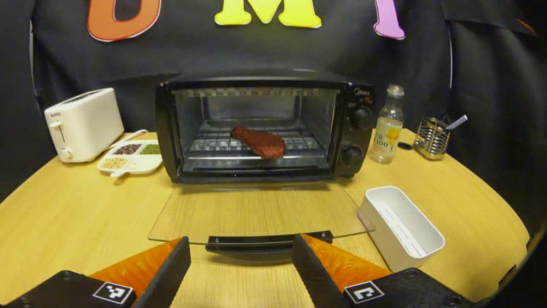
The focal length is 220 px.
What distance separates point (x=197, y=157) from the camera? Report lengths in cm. Roughly 35.6 cm from the viewpoint.
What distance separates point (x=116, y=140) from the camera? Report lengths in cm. Roughly 49.0 cm from the viewpoint.
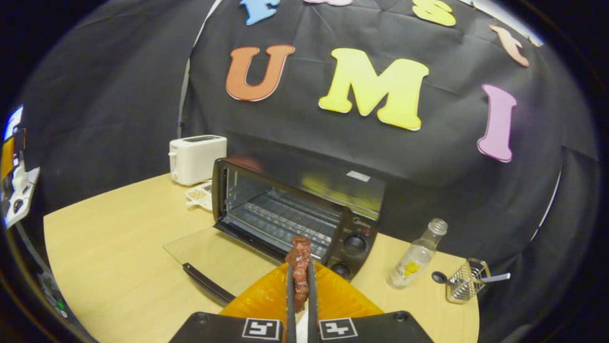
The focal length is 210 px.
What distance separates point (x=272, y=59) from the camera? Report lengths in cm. Roughly 67.4 cm from the viewpoint.
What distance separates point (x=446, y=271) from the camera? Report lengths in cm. Roughly 42.7 cm from the viewpoint.
